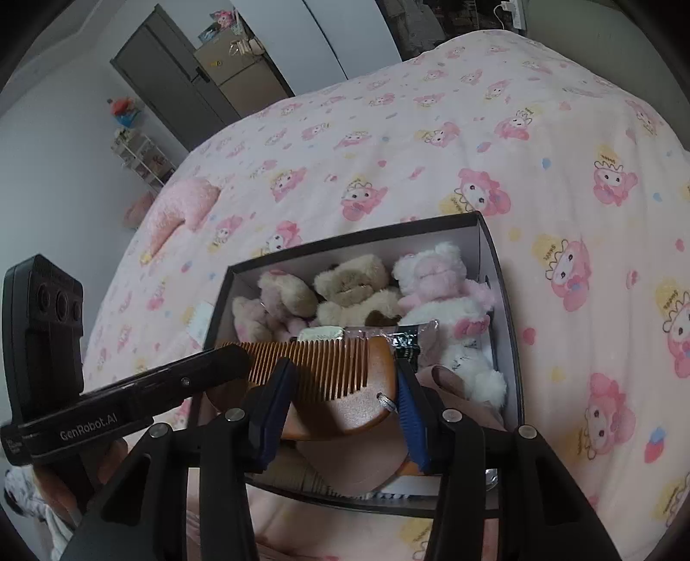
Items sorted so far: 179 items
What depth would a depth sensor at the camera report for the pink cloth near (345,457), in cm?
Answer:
16.2
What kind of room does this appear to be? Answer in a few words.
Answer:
A bedroom
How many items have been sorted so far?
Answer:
So far, 179 items have been sorted.
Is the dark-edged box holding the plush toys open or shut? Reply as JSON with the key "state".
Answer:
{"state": "open"}
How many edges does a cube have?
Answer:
A cube has 12 edges.
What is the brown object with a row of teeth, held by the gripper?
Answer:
It is a comb.
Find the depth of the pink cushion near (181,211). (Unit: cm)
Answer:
62.9
